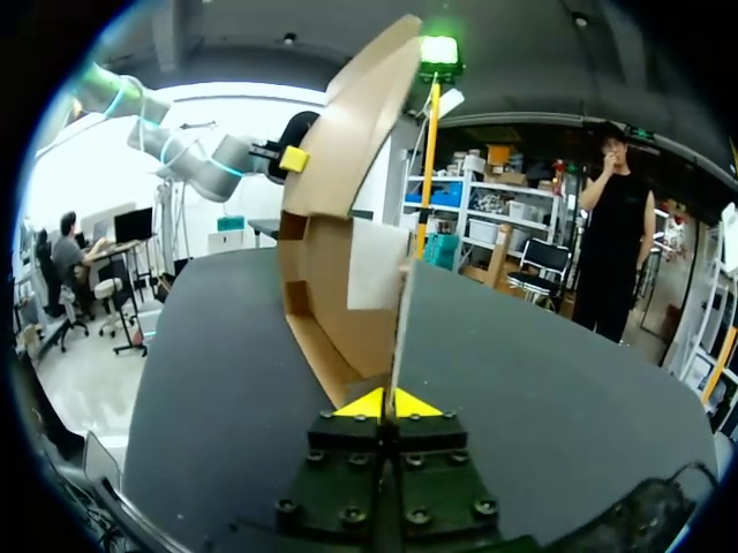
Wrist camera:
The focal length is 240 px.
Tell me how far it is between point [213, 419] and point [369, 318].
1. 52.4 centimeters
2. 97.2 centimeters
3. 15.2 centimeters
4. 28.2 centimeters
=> 3.
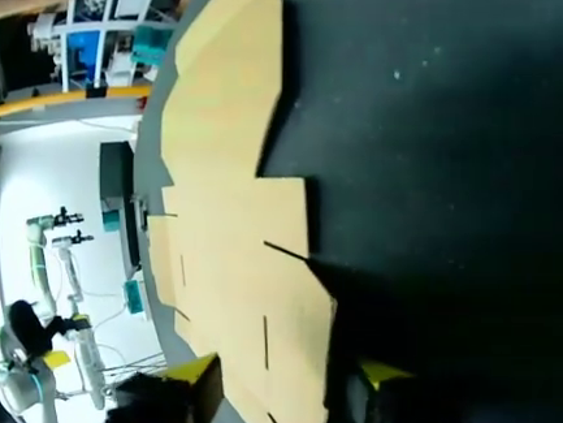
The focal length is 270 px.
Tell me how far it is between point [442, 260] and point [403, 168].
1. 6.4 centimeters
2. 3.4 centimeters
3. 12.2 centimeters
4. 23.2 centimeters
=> 2.
